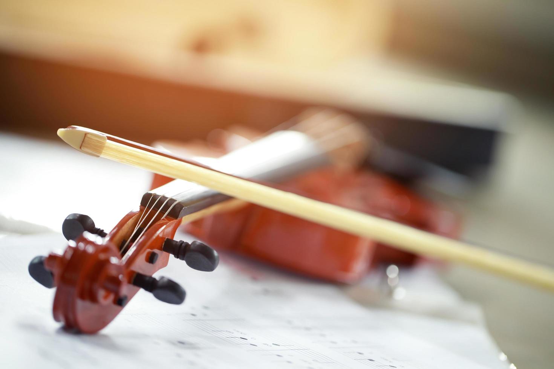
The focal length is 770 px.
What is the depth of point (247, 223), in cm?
30.6
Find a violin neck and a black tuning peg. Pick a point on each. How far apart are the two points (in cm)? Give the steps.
Violin neck: pixel (242, 163), depth ≈ 31.4 cm
Black tuning peg: pixel (193, 254), depth ≈ 21.7 cm
Gap across the image ≈ 3.0 cm
Depth gap = 31.4 - 21.7 = 9.7 cm
Straight-line distance = √(gap across the image² + depth gap²) = √(3.0² + 9.7²) = 10.2 cm
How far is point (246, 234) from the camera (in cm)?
30.5
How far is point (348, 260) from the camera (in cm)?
30.7
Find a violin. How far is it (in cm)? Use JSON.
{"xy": [235, 223], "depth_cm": 30.4}
